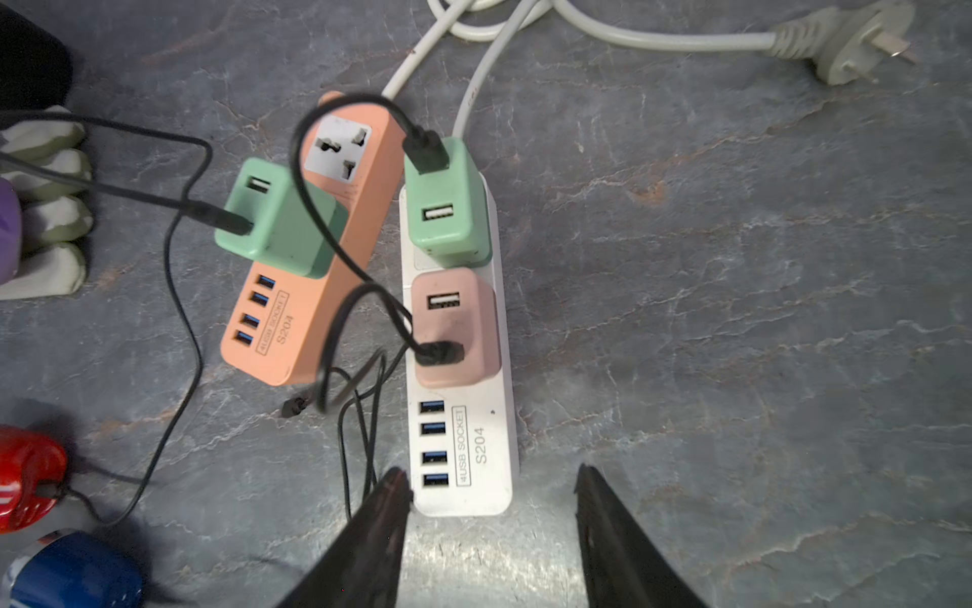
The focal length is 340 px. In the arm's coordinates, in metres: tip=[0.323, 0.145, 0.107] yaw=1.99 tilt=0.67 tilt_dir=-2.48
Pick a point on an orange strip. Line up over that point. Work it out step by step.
Orange strip: pixel (316, 325)
Spot straight below the gripper: (515, 439)
Error right in the image ≈ -0.111 m
Error up in the image ≈ 0.051 m
Image right, in the arm's axes = (cos(yaw), sin(yaw)) = (cos(1.99), sin(1.99)) = (-0.407, 0.913)
Image up, in the arm's axes = (-sin(yaw), cos(yaw)) = (-0.913, -0.407)
Move = error right * image right + error up * image up = -0.111 * (-0.407, 0.913) + 0.051 * (-0.913, -0.407) = (-0.001, -0.122) m
New position = tip + move = (0.323, 0.145) + (-0.001, -0.122) = (0.322, 0.023) m
Length of the move = sqrt((-0.001)^2 + (-0.122)^2) = 0.122 m
Lined up before moving (within 0.02 m)? 0.122 >= 0.02, so no
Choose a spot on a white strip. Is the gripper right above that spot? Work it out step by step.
White strip: pixel (489, 437)
Spot straight below the gripper: (515, 439)
Error right in the image ≈ -0.013 m
Error up in the image ≈ 0.001 m
Image right, in the arm's axes = (cos(yaw), sin(yaw)) = (cos(1.99), sin(1.99)) = (-0.407, 0.913)
Image up, in the arm's axes = (-sin(yaw), cos(yaw)) = (-0.913, -0.407)
Move = error right * image right + error up * image up = -0.013 * (-0.407, 0.913) + 0.001 * (-0.913, -0.407) = (0.004, -0.012) m
New position = tip + move = (0.323, 0.145) + (0.004, -0.012) = (0.327, 0.133) m
Length of the move = sqrt(0.004^2 + (-0.012)^2) = 0.013 m
Lined up (within 0.02 m)? 0.013 < 0.02, so yes
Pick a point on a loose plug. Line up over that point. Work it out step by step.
Loose plug: pixel (295, 405)
Spot straight below the gripper: (515, 439)
Error right in the image ≈ -0.132 m
Error up in the image ≈ 0.008 m
Image right, in the arm's axes = (cos(yaw), sin(yaw)) = (cos(1.99), sin(1.99)) = (-0.407, 0.913)
Image up, in the arm's axes = (-sin(yaw), cos(yaw)) = (-0.913, -0.407)
Move = error right * image right + error up * image up = -0.132 * (-0.407, 0.913) + 0.008 * (-0.913, -0.407) = (0.046, -0.124) m
New position = tip + move = (0.323, 0.145) + (0.046, -0.124) = (0.369, 0.021) m
Length of the move = sqrt(0.046^2 + (-0.124)^2) = 0.132 m
Lined up before moving (within 0.02 m)? 0.132 >= 0.02, so no
